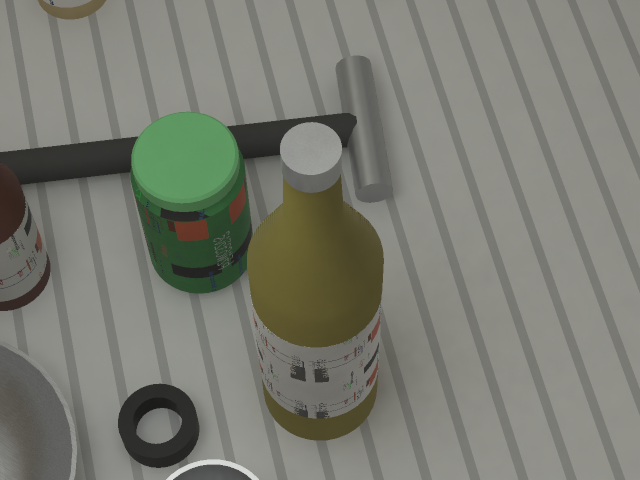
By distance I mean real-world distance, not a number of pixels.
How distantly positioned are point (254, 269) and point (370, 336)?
0.301 ft

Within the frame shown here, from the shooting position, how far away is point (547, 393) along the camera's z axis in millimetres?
951

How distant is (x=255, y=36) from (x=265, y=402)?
0.299m

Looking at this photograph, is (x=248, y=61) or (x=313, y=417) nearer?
(x=313, y=417)

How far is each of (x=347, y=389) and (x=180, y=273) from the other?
0.157 meters

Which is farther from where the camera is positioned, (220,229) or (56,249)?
(56,249)

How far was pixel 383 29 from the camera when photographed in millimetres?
1094

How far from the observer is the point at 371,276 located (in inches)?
30.61

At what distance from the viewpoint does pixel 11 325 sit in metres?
0.981

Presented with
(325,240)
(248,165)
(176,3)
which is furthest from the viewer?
(176,3)

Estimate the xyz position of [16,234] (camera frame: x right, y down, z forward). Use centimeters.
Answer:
(-19.5, -0.4, 91.7)

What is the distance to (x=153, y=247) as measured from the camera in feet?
3.118

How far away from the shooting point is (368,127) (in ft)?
3.351

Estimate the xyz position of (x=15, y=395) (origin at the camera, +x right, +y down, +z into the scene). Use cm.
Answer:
(-20.0, 10.2, 93.8)

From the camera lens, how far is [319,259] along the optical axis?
0.748m

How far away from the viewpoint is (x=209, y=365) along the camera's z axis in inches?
37.98

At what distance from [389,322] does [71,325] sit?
0.714 feet

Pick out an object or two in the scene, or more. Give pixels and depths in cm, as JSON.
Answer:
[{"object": "jar", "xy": [192, 201], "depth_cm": 87.9}, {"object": "hammer", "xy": [249, 137], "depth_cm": 102.1}]
